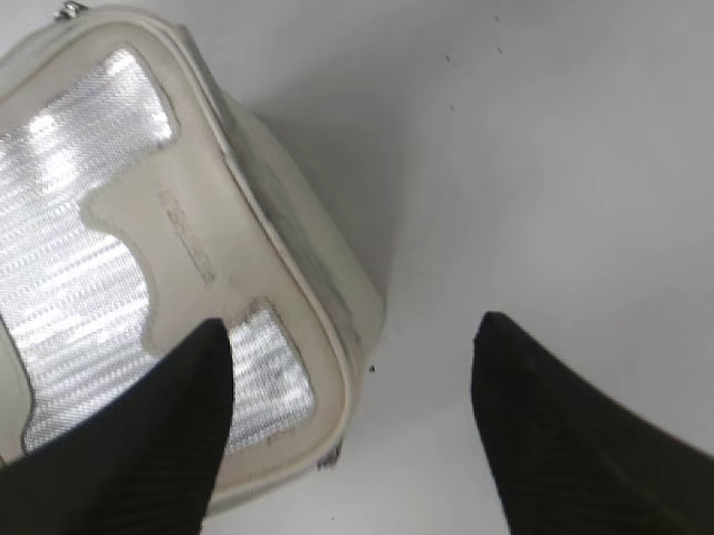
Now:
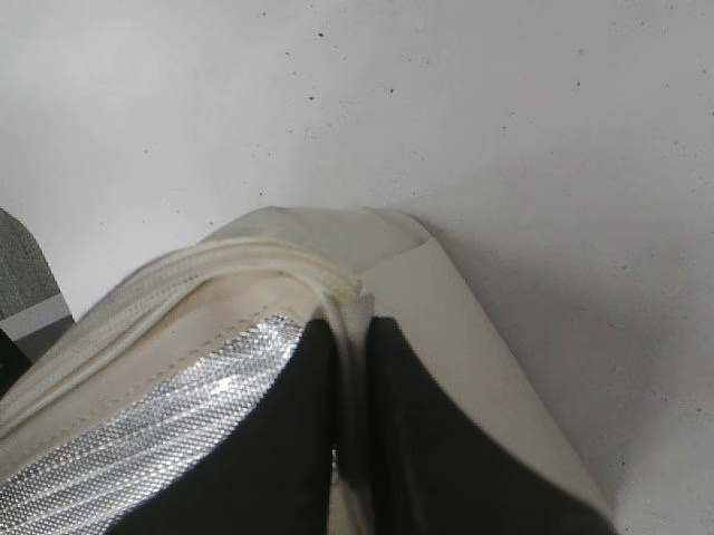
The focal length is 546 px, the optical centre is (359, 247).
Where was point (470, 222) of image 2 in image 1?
[280, 103]
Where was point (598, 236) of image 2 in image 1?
[356, 101]
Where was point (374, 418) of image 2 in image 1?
on the gripper
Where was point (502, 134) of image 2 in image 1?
[294, 45]
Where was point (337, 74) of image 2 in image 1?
[184, 16]
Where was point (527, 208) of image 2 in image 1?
[314, 89]
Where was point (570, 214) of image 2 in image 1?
[339, 89]
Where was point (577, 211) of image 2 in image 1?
[343, 87]
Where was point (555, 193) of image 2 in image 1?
[329, 77]
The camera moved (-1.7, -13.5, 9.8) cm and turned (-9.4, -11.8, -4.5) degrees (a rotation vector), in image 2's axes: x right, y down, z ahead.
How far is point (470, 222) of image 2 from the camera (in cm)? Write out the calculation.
Match in image 1: (280, 103)
Lens distortion: small
Without the rotation = (280, 103) rotated by (9.4, 11.8, 4.5) degrees = (408, 1)
Parallax in y = 1 - 222 = -221 px
Pixels from centre = 1 - 247 = -246 px
Depth = (focal length * move down - pixels from centre * move ahead) / parallax = (546 * (-13.5) - (-246) * 9.8) / (-221) = (-7371 - (-2410.8)) / (-221) = -4960.2 / (-221) = 22.4 cm
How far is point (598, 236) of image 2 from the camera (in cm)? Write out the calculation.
Match in image 1: (356, 101)
Lens distortion: small
Without the rotation = (356, 101) rotated by (9.4, 11.8, 4.5) degrees = (490, 0)
Parallax in y = 0 - 236 = -236 px
Pixels from centre = 0 - 247 = -247 px
Depth = (focal length * move down - pixels from centre * move ahead) / parallax = (546 * (-13.5) - (-247) * 9.8) / (-236) = (-7371 - (-2420.6)) / (-236) = -4950.4 / (-236) = 21.0 cm
